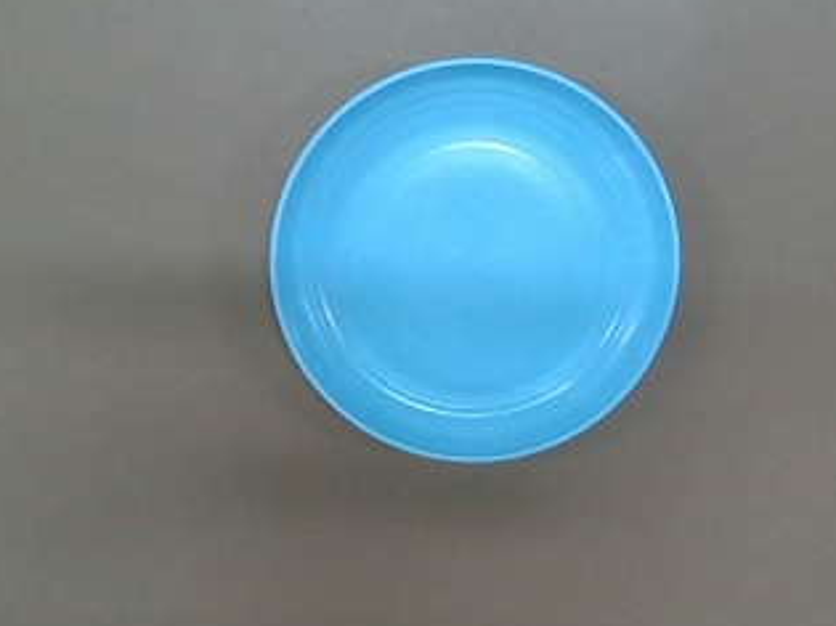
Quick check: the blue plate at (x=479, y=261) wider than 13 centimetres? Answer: Yes
